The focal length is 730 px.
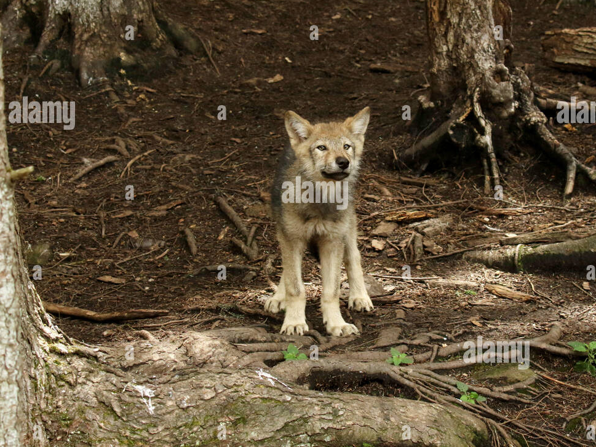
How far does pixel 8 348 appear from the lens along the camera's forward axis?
2801 millimetres

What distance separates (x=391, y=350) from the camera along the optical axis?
504cm

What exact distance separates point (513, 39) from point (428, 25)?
357 centimetres

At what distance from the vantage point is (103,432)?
12.4 feet

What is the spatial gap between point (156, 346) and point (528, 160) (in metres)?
5.31

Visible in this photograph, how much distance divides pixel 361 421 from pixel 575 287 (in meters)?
3.22

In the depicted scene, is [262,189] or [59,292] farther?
[262,189]

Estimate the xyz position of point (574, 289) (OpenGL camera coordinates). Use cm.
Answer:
(244, -58, -639)

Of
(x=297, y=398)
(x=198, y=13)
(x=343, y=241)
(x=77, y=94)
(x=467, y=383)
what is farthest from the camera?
(x=198, y=13)

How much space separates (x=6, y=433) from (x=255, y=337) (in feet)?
9.12

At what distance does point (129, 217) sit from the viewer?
7.95 m

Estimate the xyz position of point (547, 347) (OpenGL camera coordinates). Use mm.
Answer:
(1798, -892, -5215)

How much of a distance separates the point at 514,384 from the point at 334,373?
1.25 m

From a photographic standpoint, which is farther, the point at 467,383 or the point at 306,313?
the point at 306,313

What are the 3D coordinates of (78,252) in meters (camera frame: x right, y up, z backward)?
(-2.20, -0.29, -7.36)

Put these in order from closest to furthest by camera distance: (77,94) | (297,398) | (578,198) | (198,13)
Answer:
(297,398) < (578,198) < (77,94) < (198,13)

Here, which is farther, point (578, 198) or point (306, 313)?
point (578, 198)

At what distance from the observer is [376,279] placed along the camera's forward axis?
683cm

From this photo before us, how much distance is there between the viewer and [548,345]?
5.25m

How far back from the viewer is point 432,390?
471 cm

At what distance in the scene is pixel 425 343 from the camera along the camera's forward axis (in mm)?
5407

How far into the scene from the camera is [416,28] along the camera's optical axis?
12.4 meters

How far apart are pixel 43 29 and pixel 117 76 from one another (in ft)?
4.07
